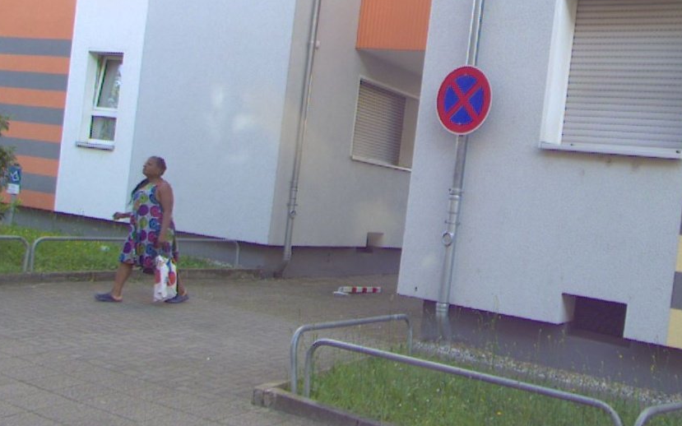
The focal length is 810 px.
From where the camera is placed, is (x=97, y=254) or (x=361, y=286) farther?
(x=361, y=286)

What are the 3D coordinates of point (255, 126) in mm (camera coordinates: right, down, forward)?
(-1208, -1237, 12411)

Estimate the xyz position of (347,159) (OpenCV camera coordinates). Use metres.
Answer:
(0.15, -0.85, 13.57)

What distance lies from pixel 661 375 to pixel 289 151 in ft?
25.3

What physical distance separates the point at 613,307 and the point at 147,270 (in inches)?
204

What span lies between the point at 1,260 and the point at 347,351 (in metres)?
4.76

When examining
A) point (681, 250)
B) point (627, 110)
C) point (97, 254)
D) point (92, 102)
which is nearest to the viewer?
point (681, 250)

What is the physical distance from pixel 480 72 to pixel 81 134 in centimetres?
931

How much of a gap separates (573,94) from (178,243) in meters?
4.67

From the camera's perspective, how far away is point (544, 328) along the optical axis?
6.83 meters

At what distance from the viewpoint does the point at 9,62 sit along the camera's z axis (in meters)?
15.6

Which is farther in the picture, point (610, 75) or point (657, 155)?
point (610, 75)

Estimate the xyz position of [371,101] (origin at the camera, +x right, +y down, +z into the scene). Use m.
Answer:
(0.58, -1.91, 14.59)

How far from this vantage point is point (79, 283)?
33.6ft

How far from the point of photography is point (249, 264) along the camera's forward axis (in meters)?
12.5

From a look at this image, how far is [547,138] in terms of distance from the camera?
674 cm

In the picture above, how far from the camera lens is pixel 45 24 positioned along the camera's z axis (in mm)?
15055

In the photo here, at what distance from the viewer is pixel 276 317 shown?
9.08 meters

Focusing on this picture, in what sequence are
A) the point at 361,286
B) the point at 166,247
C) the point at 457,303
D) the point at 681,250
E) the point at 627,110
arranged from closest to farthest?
the point at 681,250 < the point at 627,110 < the point at 457,303 < the point at 166,247 < the point at 361,286

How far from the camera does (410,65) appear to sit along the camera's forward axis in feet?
46.2

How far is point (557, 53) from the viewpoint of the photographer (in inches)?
265

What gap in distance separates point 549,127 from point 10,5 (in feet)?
39.2

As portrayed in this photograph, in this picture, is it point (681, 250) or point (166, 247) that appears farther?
point (166, 247)
